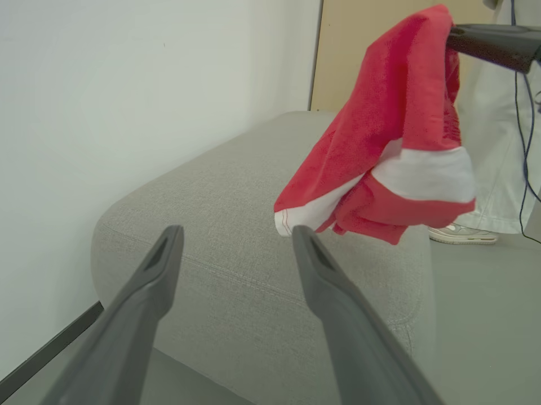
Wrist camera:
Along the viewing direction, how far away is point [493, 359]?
around 0.65 m
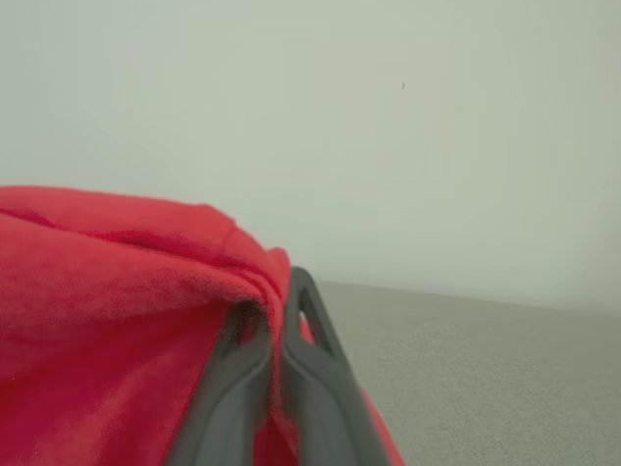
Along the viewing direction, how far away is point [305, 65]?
around 0.57 m
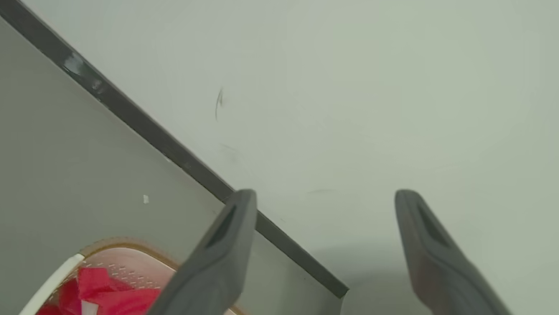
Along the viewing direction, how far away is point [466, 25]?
around 0.48 m
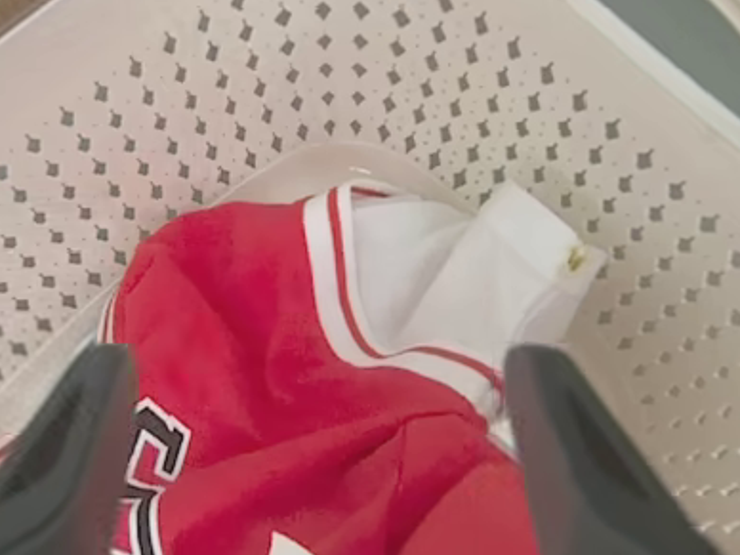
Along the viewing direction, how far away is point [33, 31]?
around 0.24 m
